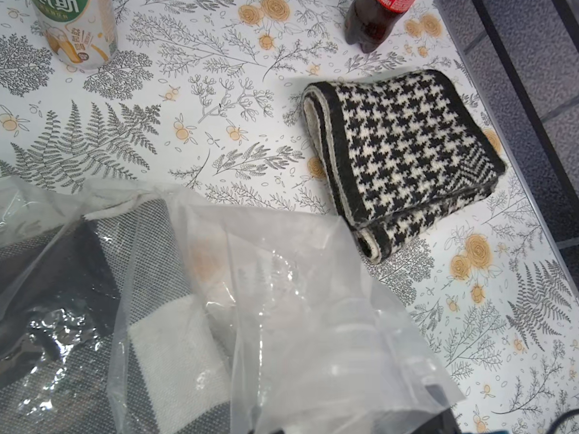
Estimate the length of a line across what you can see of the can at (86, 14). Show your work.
True span ≈ 6.2 cm
Edges: (38, 22), (113, 10)
Apparent span = √((113 - 38)² + (22 - 10)²) = 76 px
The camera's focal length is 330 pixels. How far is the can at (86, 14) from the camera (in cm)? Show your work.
Distance = focal length × true span / apparent span = 330 × 6.2 / 76 = 26.9 cm
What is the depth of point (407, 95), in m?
0.398
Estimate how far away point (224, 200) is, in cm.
34.5
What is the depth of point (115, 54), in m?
0.342
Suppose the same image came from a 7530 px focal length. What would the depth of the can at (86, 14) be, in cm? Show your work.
Distance = focal length × true span / apparent span = 7530 × 6.2 / 76 = 614.3 cm
